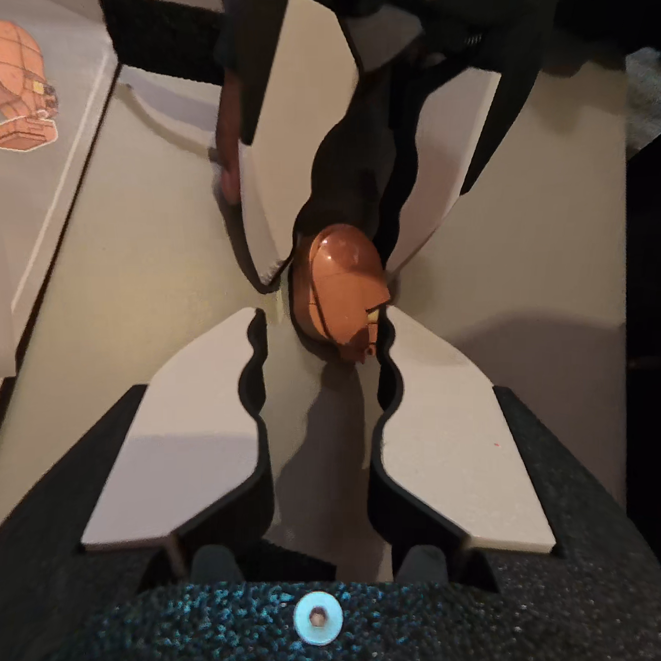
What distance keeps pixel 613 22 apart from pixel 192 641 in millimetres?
364

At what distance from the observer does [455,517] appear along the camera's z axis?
63 millimetres

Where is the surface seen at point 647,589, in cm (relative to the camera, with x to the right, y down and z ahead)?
(4.4, 3.6, 5.5)

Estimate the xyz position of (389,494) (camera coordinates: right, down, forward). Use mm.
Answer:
(10, 28, 68)

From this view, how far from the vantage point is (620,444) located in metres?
0.23

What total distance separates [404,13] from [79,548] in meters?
0.16

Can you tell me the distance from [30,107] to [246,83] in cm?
9.5

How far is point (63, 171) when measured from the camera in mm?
150

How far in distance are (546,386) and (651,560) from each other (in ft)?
0.59

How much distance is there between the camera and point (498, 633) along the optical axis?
0.05 metres

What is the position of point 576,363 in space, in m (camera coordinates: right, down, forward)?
(0.142, 0.020, 0.233)

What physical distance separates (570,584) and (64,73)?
217mm

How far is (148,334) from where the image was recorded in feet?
0.50

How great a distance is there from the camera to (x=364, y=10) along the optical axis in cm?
11.6

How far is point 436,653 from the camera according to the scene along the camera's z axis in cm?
4.5

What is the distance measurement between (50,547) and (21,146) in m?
0.15

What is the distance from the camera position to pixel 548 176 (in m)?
0.25

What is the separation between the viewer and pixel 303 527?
0.16 meters
